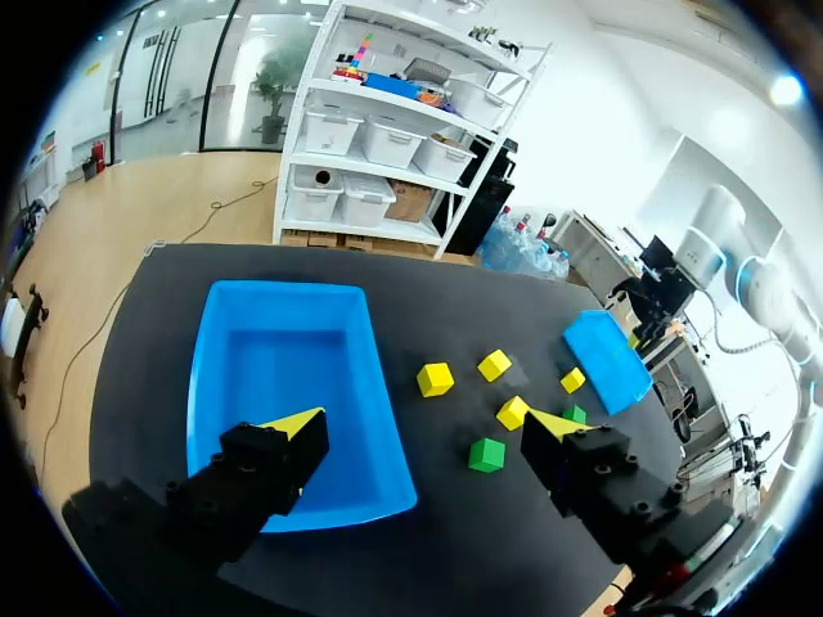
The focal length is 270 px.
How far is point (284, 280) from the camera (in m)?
0.345
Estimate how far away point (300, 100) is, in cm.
87.3
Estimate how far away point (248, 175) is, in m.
1.765
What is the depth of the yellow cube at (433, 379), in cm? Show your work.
Actual size ≈ 3.8 cm
Opposite edges: (420, 384), (450, 374)
Size in the image = sqrt((450 - 420)^2 + (384 - 374)^2) = 32 px
Depth = focal length * actual size / size in the image = 270 * 3.8 / 32 = 32.1 cm
